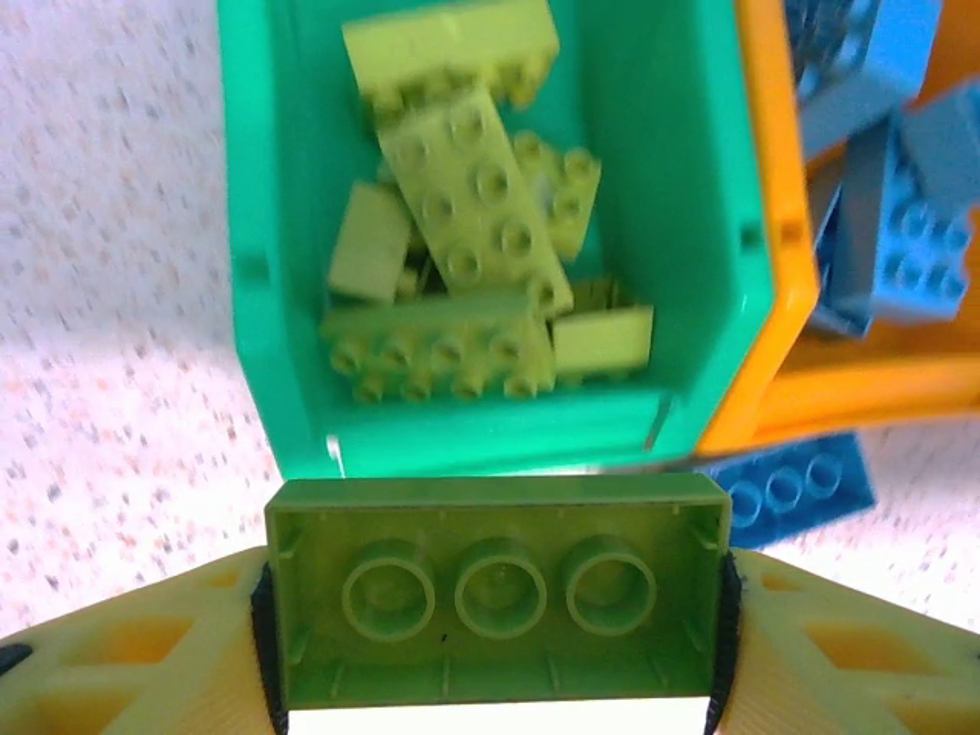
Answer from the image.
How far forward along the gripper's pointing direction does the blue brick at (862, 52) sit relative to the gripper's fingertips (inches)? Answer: Along the gripper's pointing direction, the blue brick at (862, 52) lies ahead of the fingertips by 5 inches.
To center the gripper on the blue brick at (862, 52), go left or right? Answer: With the gripper as reference, the blue brick at (862, 52) sits to the right.
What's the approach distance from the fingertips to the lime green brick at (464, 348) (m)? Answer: The gripper's remaining advance to be level with the lime green brick at (464, 348) is 0.08 metres.
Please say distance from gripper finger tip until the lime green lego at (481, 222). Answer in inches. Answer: Measured from the fingertips, the lime green lego at (481, 222) is 4 inches away.
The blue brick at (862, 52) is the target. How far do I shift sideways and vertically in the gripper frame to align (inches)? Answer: Aligning the claw with the blue brick at (862, 52) in the gripper's frame takes 4 inches to the right and 3 inches up.
